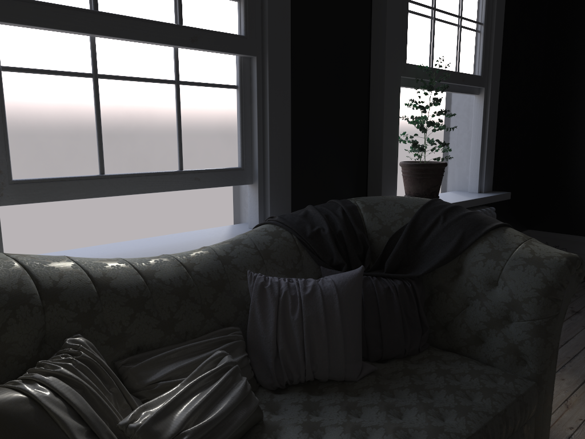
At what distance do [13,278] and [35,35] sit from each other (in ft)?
3.67

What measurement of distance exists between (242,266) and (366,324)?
0.62m

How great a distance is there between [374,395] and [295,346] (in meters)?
0.36

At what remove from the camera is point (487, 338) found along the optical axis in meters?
2.35

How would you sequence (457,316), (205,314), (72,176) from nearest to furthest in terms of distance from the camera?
(205,314)
(72,176)
(457,316)

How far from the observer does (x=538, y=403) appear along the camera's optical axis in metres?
2.22

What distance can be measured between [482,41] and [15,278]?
4.40m

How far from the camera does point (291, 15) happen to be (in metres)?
3.12

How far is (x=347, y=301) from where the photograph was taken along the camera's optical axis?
2159 millimetres

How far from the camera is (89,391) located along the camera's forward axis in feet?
4.79

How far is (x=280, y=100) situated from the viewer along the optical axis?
2.96 metres

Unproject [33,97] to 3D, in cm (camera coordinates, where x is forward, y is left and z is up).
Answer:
(215, 110, 56)

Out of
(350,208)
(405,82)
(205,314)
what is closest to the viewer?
(205,314)

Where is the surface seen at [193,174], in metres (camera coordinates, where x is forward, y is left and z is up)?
(2.71, 0.53, 0.30)

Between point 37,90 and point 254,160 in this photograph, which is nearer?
point 37,90

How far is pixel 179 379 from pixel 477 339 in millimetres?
1413

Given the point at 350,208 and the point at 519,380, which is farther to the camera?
the point at 350,208

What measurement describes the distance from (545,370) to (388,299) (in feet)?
2.40

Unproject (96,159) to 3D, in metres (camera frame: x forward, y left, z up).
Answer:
(2.37, 0.92, 0.33)

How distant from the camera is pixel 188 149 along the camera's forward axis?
270 cm

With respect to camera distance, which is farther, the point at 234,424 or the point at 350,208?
the point at 350,208

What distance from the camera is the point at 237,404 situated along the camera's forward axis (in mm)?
1665

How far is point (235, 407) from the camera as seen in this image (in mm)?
1651
